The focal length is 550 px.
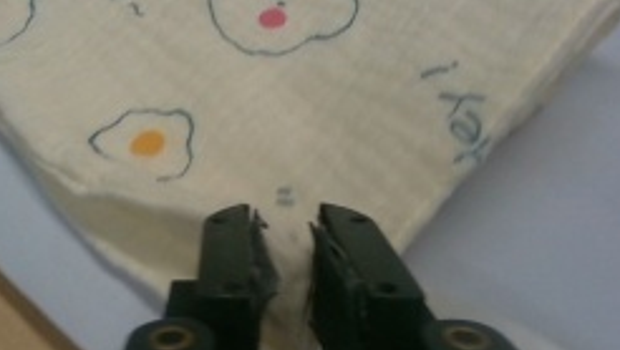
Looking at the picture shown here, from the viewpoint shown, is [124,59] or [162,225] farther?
[124,59]

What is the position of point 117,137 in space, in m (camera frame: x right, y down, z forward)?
(-0.057, -0.011, 0.158)

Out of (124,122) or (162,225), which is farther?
(124,122)

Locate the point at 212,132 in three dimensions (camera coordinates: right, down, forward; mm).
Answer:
(-28, -12, 153)

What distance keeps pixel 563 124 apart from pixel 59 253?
0.15m

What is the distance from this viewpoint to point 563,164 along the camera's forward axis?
16.2 centimetres

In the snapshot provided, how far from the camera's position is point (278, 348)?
103mm

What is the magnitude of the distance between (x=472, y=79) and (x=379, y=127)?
2.4cm

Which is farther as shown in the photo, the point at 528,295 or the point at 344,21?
the point at 344,21

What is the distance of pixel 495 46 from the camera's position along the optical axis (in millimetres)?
139

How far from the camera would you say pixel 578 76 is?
178 mm

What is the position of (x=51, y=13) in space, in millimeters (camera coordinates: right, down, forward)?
(-92, -58, 189)

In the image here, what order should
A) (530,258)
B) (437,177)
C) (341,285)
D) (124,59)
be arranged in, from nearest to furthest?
(341,285) < (437,177) < (530,258) < (124,59)

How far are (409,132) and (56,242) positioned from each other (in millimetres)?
102

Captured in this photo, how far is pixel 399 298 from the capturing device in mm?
75

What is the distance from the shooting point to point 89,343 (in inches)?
5.29

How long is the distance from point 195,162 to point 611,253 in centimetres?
10.9

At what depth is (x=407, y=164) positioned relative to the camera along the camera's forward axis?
12.9 centimetres

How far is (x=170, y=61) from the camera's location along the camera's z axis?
171 mm

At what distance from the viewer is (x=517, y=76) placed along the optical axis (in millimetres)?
130

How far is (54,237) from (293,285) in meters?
0.09

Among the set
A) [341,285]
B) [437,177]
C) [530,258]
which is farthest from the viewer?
[530,258]

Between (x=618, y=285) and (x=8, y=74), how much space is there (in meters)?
0.19
